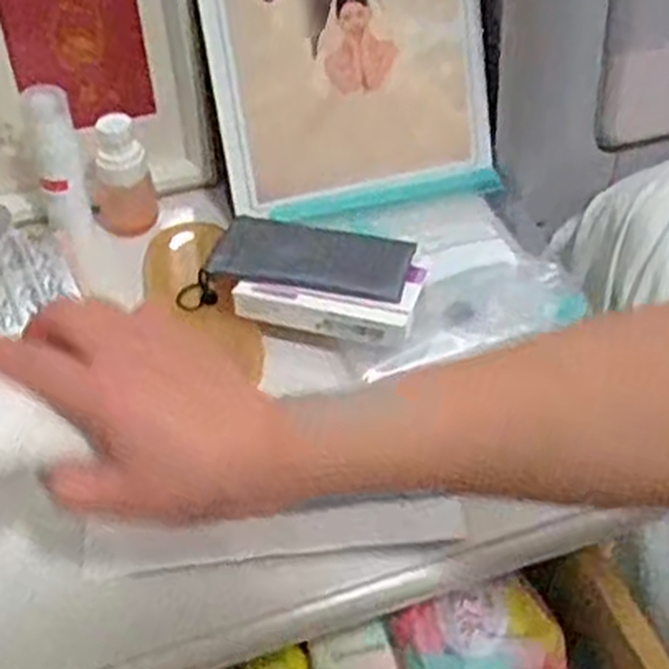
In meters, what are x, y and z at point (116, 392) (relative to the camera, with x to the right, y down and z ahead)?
(-0.091, 0.024, 0.408)

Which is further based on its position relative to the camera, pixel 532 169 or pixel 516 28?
pixel 532 169

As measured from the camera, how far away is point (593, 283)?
2.071 ft

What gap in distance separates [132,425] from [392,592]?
0.553 ft

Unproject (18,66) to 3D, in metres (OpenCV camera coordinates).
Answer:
(-0.204, -0.173, 0.631)

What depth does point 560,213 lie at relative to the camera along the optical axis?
766 millimetres

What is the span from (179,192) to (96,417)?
1.042ft

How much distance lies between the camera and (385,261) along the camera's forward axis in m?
0.580

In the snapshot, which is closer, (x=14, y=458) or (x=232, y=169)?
(x=14, y=458)

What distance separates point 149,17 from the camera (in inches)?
25.02

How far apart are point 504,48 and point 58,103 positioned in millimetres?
308

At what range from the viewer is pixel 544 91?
2.291 ft

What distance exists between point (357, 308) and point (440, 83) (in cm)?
19.9

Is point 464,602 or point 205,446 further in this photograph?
point 464,602

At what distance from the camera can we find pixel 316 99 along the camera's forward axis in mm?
656

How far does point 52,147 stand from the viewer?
24.46 inches

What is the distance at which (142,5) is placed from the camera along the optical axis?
2.075 ft

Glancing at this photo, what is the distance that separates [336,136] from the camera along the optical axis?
67.4 cm

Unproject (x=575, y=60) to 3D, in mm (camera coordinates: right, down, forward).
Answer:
(164, -186, 662)

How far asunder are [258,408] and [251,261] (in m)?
0.205

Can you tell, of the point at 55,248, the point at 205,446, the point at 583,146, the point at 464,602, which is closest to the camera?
the point at 205,446

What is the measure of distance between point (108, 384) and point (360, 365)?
8.14 inches

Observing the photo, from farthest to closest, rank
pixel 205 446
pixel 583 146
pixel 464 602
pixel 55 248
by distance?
pixel 583 146, pixel 55 248, pixel 464 602, pixel 205 446
